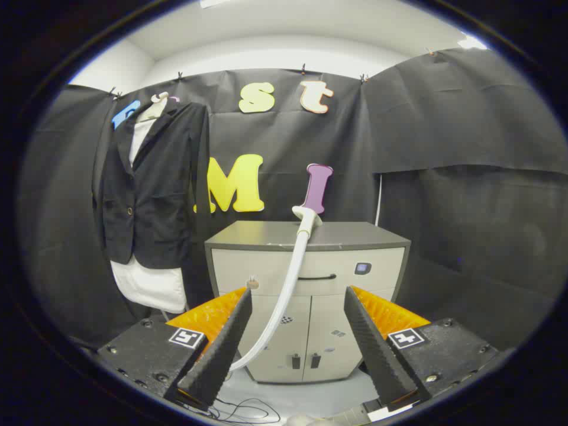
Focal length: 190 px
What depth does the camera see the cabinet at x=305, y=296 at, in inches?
About 17 inches.
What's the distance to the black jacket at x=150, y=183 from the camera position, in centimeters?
About 46 centimeters.
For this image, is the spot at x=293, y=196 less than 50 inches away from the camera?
Yes.
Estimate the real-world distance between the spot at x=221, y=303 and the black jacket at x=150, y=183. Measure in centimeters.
About 52 centimeters.
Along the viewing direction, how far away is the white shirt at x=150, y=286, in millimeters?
About 420 millimeters.
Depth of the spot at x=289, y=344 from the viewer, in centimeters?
About 47 centimeters.
